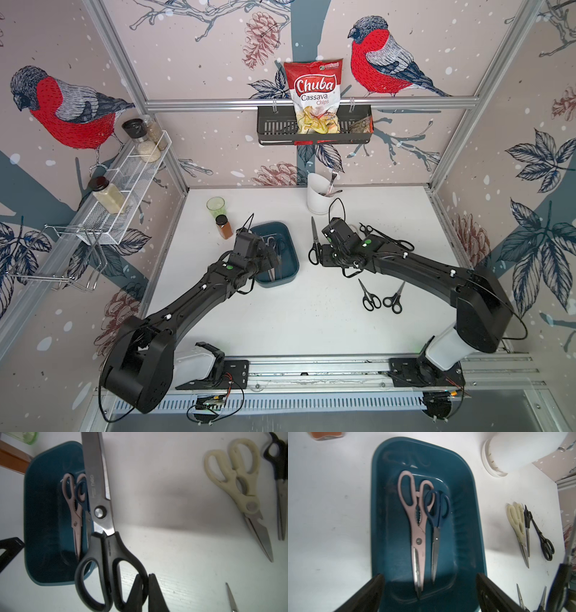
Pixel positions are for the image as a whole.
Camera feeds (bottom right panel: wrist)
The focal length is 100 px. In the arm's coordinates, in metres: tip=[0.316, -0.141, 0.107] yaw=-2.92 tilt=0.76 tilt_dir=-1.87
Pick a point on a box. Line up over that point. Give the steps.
Box: pixel (471, 519)
Where the gripper would land: (408, 559)
Offset right in the picture ≈ 0.101 m
Offset up in the picture ≈ 0.066 m
Picture right, in the arm's axes = (cos(yaw), sin(yaw)) = (cos(-2.92), sin(-2.92)) = (-0.976, -0.220)
Picture up, in the arm's axes = (-sin(yaw), cos(yaw)) = (0.220, -0.976)
Move = offset right × picture right + offset up × picture up = 0.101 × (-0.976, -0.220) + 0.066 × (0.220, -0.976) = (-0.084, -0.087) m
New position = tip + move = (0.316, -0.141) + (-0.084, -0.087) = (0.232, -0.228) m
Distance to move = √((-0.084)² + (-0.087)²) = 0.121 m
Lined up before the move (within 0.02 m)? 0.121 ≥ 0.02, so no
